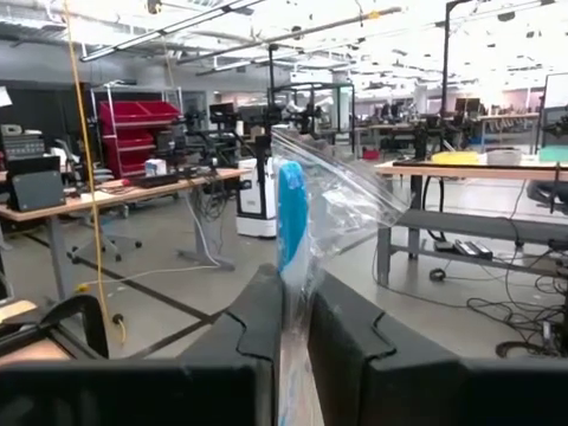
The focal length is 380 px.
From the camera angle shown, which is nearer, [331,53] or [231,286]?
[231,286]

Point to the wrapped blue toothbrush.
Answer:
(292, 237)

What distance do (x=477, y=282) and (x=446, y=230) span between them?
24.85 inches

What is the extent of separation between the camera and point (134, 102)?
16.161 feet

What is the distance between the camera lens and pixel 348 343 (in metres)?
0.066

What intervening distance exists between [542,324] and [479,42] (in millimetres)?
3868

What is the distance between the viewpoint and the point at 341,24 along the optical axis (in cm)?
504.5

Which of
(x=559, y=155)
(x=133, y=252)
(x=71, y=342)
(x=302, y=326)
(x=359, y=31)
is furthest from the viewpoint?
(x=359, y=31)

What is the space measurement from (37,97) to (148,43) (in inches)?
68.57

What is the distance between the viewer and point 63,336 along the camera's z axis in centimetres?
54.1

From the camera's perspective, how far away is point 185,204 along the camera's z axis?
5.471 m

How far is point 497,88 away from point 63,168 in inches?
192.61

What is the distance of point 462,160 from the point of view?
88.89 inches

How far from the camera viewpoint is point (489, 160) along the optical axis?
220.2 cm

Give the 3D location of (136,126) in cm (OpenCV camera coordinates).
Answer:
(-192.8, -113.6, 484.6)

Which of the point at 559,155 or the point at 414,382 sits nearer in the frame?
the point at 414,382

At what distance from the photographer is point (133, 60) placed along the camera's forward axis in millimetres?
5273

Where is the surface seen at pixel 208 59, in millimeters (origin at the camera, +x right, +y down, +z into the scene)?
(-1106, -2241, 5517)
